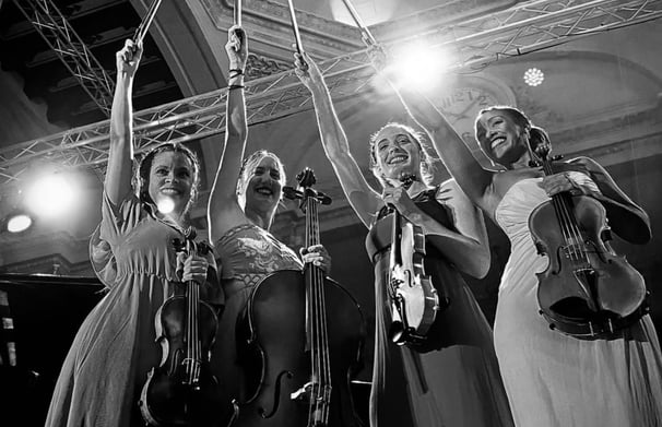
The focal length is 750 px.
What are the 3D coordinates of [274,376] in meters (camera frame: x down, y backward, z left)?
(0.44, -2.05, 0.15)

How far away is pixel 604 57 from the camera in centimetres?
589

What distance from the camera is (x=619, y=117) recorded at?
18.9 ft

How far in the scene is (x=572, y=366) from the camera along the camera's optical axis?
1777 millimetres

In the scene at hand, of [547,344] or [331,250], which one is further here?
[331,250]

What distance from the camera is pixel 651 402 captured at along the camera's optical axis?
1658 mm

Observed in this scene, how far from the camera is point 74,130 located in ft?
16.7

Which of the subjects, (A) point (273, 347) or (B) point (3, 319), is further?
(B) point (3, 319)

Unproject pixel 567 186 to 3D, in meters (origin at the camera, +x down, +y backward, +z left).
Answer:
(-0.07, -1.88, -0.59)

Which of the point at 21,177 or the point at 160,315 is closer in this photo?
the point at 160,315

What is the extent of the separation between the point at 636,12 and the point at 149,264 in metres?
3.52

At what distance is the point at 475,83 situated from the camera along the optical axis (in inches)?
242

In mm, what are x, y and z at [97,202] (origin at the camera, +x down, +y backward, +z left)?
(-94, -6484, 2017)

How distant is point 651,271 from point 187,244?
381 cm

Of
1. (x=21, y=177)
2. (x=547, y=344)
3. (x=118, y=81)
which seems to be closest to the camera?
(x=547, y=344)

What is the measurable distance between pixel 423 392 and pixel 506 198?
64cm

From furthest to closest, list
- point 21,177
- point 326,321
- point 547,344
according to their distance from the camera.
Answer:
point 21,177
point 326,321
point 547,344

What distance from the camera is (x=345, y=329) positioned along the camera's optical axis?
87.9 inches

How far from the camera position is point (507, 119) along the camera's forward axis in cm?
241

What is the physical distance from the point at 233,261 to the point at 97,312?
1.61 ft

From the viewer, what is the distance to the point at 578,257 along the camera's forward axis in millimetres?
1743

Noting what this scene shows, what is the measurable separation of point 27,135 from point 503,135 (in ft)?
16.7

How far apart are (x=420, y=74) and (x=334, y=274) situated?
1.79m
